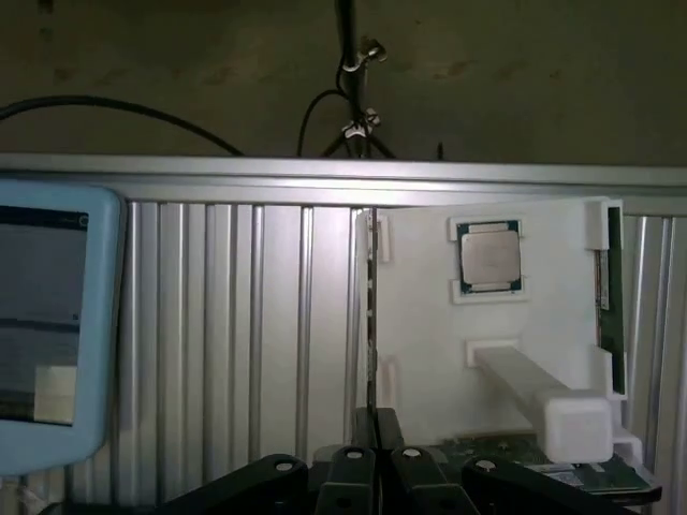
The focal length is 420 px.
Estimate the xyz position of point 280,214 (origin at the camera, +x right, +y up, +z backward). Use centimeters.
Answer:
(-4.9, 3.9, -33.7)

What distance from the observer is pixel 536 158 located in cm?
114.8

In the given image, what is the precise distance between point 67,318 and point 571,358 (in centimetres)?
38.6

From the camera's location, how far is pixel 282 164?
33.5 centimetres

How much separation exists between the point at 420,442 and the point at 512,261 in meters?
0.157

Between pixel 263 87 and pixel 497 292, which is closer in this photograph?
pixel 497 292

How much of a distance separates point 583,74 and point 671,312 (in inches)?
42.29

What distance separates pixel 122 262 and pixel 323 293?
166 mm

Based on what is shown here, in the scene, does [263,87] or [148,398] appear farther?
[263,87]

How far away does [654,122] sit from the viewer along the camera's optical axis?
1137mm

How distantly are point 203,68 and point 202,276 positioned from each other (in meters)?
1.066

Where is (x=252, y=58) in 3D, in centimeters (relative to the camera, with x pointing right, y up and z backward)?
(-25.5, 58.0, -119.3)

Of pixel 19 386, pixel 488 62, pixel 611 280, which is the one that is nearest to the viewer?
pixel 611 280

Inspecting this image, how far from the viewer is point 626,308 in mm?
327

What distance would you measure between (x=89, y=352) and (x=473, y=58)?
3.922 ft

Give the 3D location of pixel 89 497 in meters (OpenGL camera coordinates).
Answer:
(-0.215, -0.199, -0.354)

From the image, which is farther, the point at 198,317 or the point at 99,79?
the point at 99,79

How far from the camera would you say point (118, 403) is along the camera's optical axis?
35.0 cm

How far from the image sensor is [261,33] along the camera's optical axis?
119.2cm

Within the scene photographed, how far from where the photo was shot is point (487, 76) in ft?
3.810

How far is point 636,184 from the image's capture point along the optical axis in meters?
0.321

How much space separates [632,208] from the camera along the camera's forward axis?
0.322 metres

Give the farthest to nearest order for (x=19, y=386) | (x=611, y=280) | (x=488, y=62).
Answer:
1. (x=488, y=62)
2. (x=19, y=386)
3. (x=611, y=280)
